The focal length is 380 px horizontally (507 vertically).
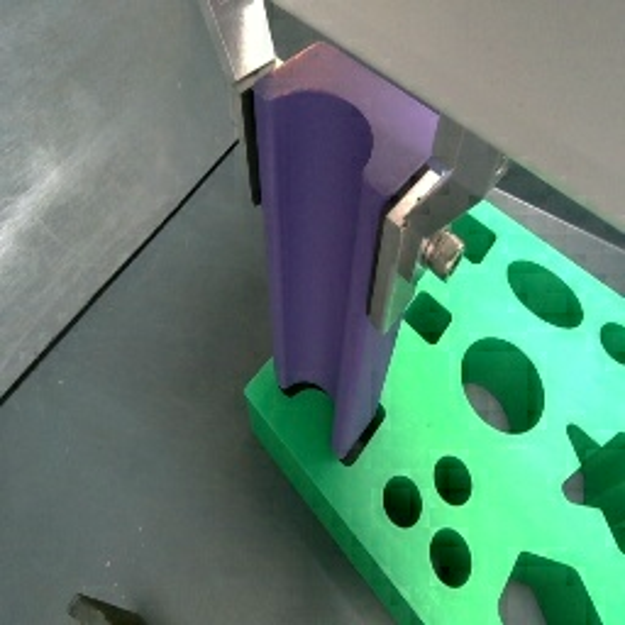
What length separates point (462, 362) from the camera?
26.9 centimetres

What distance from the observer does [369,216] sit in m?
0.115

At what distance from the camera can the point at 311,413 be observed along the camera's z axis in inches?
9.29

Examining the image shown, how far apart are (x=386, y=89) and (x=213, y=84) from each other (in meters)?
0.336

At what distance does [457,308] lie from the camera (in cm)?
27.1

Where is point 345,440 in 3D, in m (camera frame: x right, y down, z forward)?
(0.022, 0.053, 0.209)

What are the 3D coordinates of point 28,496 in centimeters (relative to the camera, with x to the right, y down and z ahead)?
(-19.3, 9.6, 26.3)

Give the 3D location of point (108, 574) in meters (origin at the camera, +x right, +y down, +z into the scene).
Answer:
(-0.126, 0.126, 0.241)

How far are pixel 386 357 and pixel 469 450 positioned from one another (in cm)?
7.7

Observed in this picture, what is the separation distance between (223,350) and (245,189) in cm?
14.7

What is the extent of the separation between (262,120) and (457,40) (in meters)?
0.089

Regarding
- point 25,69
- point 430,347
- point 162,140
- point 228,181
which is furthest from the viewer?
point 228,181

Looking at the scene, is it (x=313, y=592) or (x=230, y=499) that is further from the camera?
(x=230, y=499)

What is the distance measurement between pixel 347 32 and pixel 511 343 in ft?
0.756

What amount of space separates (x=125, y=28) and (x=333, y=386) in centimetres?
33.3

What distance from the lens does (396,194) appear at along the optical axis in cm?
10.9

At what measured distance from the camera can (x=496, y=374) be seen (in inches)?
11.02

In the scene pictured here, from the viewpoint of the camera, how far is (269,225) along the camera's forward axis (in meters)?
0.171

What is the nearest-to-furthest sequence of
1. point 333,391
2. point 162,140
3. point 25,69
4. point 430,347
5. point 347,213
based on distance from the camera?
1. point 347,213
2. point 333,391
3. point 430,347
4. point 25,69
5. point 162,140

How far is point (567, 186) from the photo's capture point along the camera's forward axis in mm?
64

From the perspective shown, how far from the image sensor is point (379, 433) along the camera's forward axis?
0.230 meters

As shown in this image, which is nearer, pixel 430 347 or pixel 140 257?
pixel 430 347

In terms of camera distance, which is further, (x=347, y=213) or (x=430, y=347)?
(x=430, y=347)
